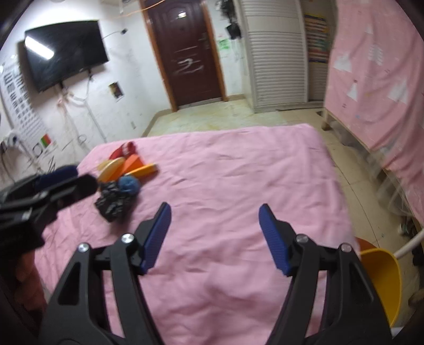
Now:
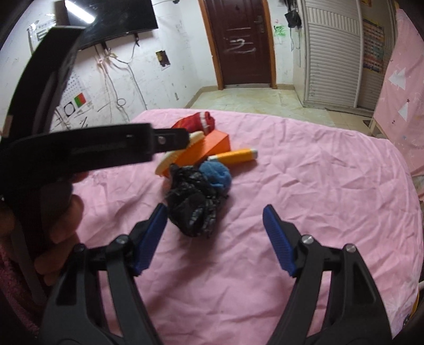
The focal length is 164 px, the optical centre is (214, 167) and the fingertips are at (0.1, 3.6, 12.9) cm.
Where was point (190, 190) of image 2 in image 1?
[107, 194]
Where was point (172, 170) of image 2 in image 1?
[99, 185]
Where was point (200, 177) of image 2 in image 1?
[116, 186]
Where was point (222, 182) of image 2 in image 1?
[130, 188]
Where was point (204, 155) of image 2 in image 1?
[122, 173]
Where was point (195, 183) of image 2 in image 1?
[111, 190]
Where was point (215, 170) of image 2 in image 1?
[124, 181]
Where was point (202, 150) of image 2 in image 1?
[122, 169]
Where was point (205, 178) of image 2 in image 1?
[120, 187]
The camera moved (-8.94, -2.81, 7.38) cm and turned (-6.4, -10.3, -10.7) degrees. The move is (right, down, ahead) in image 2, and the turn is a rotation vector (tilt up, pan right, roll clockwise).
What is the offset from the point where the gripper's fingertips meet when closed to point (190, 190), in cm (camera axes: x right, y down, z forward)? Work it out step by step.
Match in image 1: (107, 194)
Lens distortion: too large to triangulate
Depth ≈ 12.9 cm
Right of the camera = (x - centre x) * depth / focal length = (190 - 214) * 12.9 / 164 = -1.9 cm
Down from the camera = (y - centre y) * depth / focal length = (190 - 167) * 12.9 / 164 = 1.8 cm
From the fingertips = (right, down, depth) - fingertips = (-1.9, 1.8, 12.9) - (0.1, 3.6, 12.9) = (-2.0, -1.8, 0.0) cm
Between the fingers? maybe
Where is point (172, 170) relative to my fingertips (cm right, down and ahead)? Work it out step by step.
Match in image 1: (99, 185)
Lens distortion: too large to triangulate
Depth ≈ 14.3 cm
Right of the camera = (x - centre x) * depth / focal length = (172 - 214) * 14.3 / 164 = -3.7 cm
Down from the camera = (y - centre y) * depth / focal length = (170 - 167) * 14.3 / 164 = 0.3 cm
From the fingertips = (right, down, depth) - fingertips = (-3.7, 0.3, 14.3) - (0.1, 3.6, 12.9) = (-3.8, -3.3, 1.4) cm
Between the fingers? no
